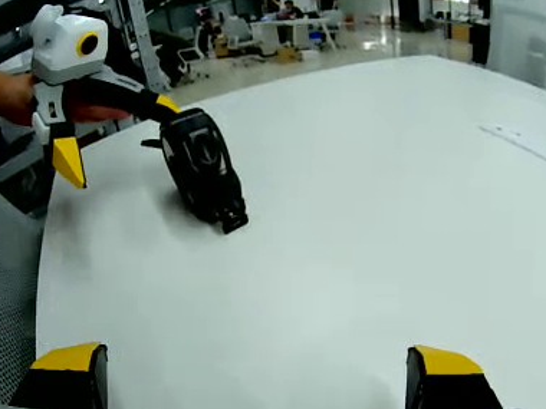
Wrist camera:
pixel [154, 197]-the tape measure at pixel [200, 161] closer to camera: The tape measure at pixel [200, 161].
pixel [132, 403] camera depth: 13.9 cm.
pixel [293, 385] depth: 14.7 cm.
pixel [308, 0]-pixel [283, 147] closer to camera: Pixel [283, 147].
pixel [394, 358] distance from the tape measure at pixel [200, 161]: 20.9 cm.
